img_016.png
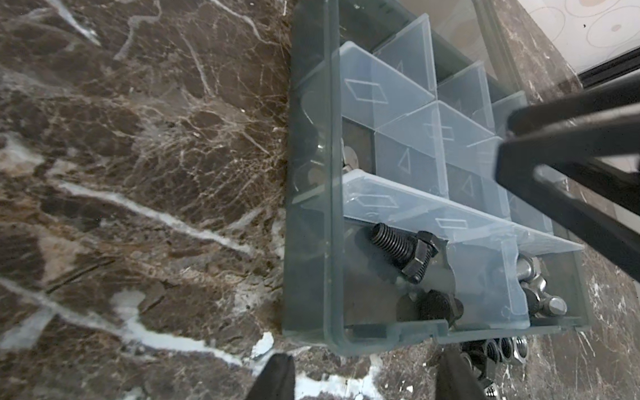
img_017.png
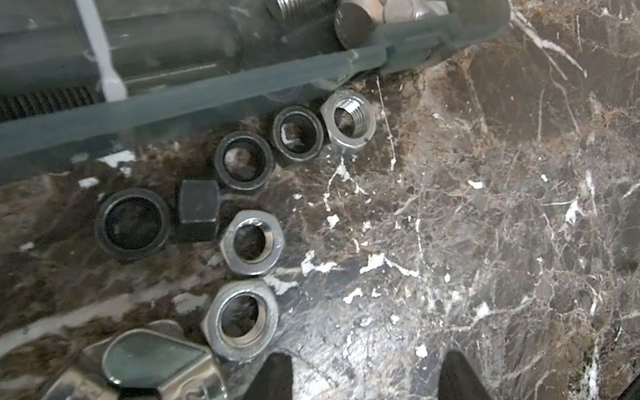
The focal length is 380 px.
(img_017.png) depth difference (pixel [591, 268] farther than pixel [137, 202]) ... 9.8 centimetres.
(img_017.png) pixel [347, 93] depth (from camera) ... 15.3 centimetres.
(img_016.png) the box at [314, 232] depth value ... 17.1 centimetres.
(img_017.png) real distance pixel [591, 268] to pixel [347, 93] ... 19.2 centimetres.
